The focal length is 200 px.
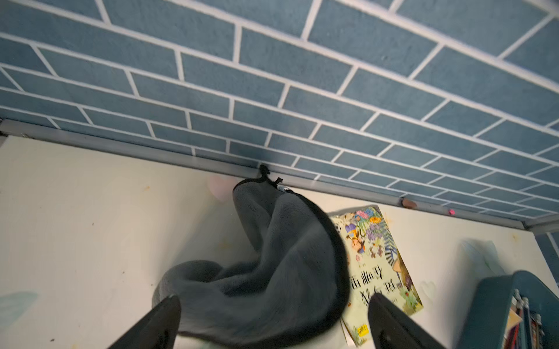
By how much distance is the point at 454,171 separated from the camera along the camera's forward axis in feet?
1.155

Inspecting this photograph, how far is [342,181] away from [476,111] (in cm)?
21.7

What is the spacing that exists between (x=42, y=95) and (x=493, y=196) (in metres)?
0.812

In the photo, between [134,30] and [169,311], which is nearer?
[169,311]

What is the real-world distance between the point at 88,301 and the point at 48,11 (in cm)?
29.6

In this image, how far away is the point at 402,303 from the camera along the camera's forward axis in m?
0.350

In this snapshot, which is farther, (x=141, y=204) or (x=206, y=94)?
(x=141, y=204)

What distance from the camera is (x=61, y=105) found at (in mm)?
285

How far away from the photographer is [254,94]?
246mm

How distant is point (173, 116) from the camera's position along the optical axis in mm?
290

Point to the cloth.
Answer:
(272, 271)

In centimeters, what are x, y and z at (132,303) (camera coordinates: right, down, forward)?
(-18.3, 14.1, 25.5)

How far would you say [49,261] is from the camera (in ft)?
0.818

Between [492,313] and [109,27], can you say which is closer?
[109,27]

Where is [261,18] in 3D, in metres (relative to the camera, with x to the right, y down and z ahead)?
(-0.010, -0.143, 0.177)

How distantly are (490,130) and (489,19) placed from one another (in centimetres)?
16.4

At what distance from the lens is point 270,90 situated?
239mm

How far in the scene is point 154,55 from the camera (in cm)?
21.3
